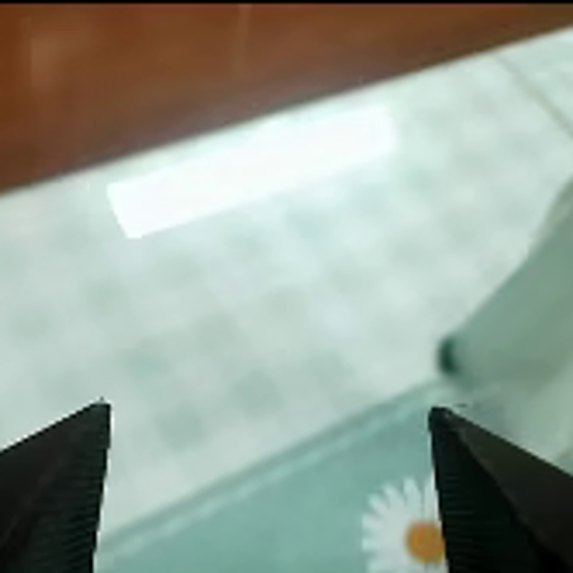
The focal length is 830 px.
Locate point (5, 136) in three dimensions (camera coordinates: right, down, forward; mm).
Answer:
(-295, -157, 870)

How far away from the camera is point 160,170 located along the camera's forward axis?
888mm

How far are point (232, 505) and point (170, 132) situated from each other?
0.424m

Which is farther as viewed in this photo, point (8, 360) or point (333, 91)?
point (333, 91)

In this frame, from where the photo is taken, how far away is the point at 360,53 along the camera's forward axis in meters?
1.051

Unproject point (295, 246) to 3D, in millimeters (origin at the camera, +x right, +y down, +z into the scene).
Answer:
(9, -41, 861)

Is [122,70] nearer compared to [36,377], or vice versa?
[36,377]

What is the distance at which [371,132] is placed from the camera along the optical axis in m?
0.977

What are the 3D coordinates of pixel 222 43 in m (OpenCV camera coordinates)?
(-0.078, -0.297, 1.018)

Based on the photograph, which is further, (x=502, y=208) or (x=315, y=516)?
(x=502, y=208)

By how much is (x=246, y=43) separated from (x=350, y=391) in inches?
18.92

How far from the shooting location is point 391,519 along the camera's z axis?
28.08 inches

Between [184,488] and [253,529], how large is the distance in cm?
6.8

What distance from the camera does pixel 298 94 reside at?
0.984 meters

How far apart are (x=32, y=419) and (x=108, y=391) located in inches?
2.69

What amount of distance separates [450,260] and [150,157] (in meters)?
0.341

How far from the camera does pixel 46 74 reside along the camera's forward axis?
92.9 centimetres

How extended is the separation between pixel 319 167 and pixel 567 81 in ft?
1.277

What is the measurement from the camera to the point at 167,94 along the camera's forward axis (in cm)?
94.2

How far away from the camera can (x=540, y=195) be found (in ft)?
3.174

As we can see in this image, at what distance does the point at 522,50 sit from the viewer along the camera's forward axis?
1109 millimetres
